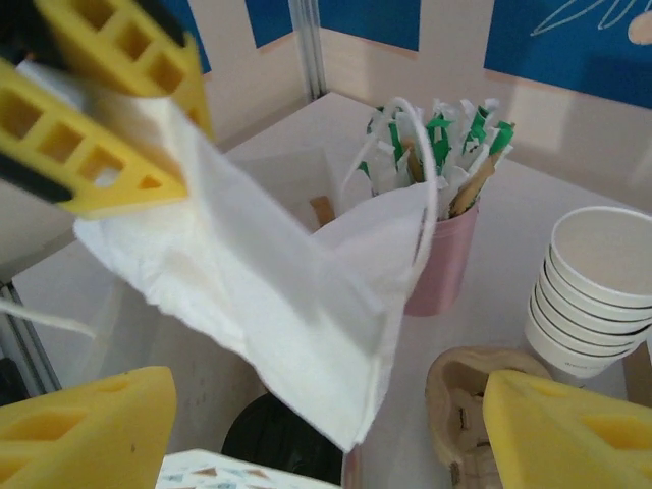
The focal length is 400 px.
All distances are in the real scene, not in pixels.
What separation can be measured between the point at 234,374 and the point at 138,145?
271 millimetres

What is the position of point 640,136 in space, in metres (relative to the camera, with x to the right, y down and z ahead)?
(0.415, -0.143, 0.520)

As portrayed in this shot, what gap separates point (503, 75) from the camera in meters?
0.606

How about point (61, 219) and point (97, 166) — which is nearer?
point (97, 166)

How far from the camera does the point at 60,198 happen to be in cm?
11.2

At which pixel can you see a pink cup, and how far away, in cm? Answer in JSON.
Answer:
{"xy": [443, 255], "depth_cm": 40.4}

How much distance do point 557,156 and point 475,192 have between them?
357 mm

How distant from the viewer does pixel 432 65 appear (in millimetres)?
687

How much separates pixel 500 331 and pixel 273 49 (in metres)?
0.690

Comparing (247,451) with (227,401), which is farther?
(227,401)

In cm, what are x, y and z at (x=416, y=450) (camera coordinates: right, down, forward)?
(8.9, 19.9, 38.3)

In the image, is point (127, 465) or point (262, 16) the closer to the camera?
point (127, 465)

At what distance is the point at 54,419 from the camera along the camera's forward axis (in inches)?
2.85

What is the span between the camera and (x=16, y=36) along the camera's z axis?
0.135 meters

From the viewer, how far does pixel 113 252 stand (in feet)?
0.593

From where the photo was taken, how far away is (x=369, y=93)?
32.90 inches

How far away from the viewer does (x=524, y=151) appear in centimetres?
65.3

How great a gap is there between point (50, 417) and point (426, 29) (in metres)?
0.734
